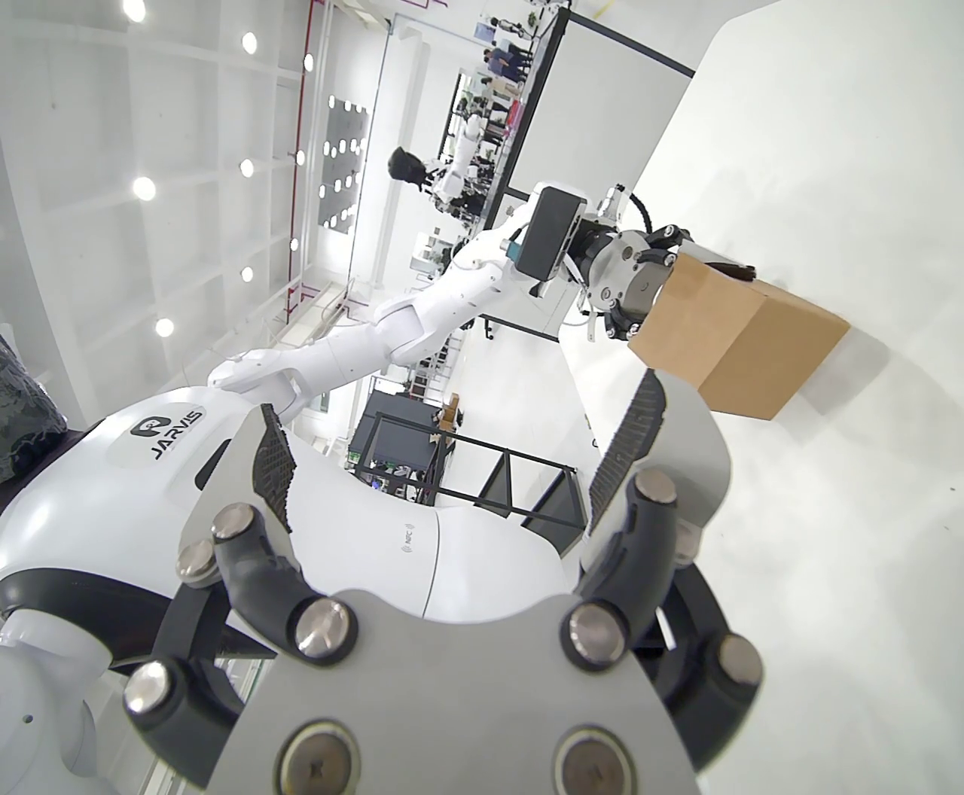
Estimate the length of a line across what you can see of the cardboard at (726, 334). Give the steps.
Actual size ≈ 11.5 cm
Endpoints: (659, 295), (805, 381)
Size in the image = √((805 − 659)² + (381 − 295)²) = 169 px
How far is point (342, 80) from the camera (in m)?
5.558
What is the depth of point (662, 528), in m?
0.070
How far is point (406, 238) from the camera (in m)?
6.132
